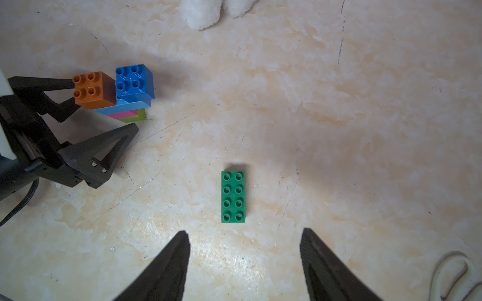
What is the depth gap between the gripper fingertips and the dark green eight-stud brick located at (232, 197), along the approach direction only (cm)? roughly 11.4 cm
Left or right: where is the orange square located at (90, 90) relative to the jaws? left
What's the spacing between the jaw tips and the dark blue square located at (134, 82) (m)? roughly 0.192 m
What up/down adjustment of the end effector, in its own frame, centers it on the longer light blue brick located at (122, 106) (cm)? up: 3.8 cm
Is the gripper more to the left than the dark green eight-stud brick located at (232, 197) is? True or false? false
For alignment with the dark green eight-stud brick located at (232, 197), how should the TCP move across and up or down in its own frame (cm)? left: 1.4 cm, down: 7.0 cm
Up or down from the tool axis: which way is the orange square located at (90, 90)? up
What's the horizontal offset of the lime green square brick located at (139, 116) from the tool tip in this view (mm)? left: 152 mm
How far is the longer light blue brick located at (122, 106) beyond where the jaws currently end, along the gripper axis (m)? roughly 0.142 m
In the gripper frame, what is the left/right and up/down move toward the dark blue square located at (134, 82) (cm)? left: 12.1 cm, up: 6.5 cm
